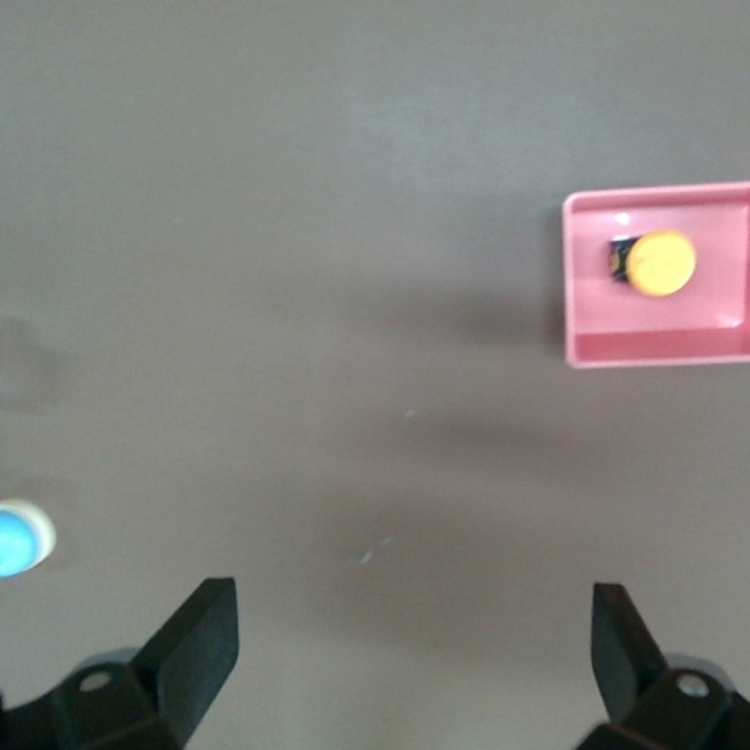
Query: Suppose the lens faces north horizontally: is the yellow button at (663, 257) more to the west or east of the image centre?
Result: East.
Query: Of the two sideways gaps around the pink bin at (735, 313), is the gap to the left border the larger one?
Result: Yes.
